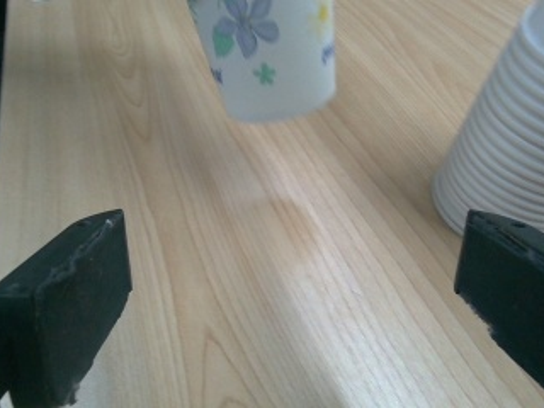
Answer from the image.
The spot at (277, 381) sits 16 cm from the camera.
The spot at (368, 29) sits 34 cm from the camera.
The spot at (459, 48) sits 32 cm from the camera.
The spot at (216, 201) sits 22 cm from the camera.
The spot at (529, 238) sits 8 cm from the camera.
